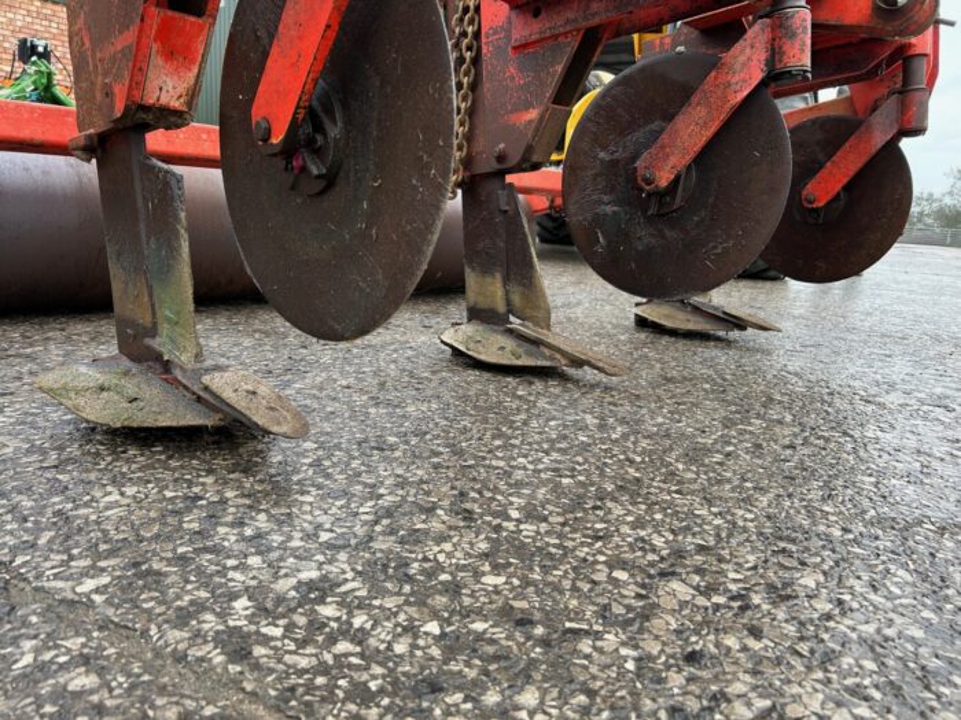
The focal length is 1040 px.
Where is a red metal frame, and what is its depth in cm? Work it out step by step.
Position in the image: (726, 93)
Opposite edges: (639, 184), (806, 10)
Apparent size = sqrt((806 - 639)^2 + (184 - 10)^2) = 241 px
Physical size ≈ 45.3 cm
Depth = focal length * physical size / apparent size = 1040 * 45.3 / 241 = 195.5 cm
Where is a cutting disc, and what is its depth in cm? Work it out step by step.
Position in the image: (704, 195)
Opposite edges: (641, 294), (713, 55)
Apparent size = sqrt((713 - 641)^2 + (294 - 55)^2) = 250 px
Physical size ≈ 50.0 cm
Depth = focal length * physical size / apparent size = 1040 * 50.0 / 250 = 208.0 cm
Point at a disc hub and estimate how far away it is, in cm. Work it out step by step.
Position in the image: (317, 144)
Opposite edges: (308, 195), (330, 88)
Apparent size = sqrt((330 - 308)^2 + (195 - 88)^2) = 109 px
Physical size ≈ 15.0 cm
Depth = focal length * physical size / apparent size = 1040 * 15.0 / 109 = 143.1 cm
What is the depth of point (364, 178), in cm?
140.1
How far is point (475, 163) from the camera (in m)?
1.971
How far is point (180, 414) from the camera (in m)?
1.408
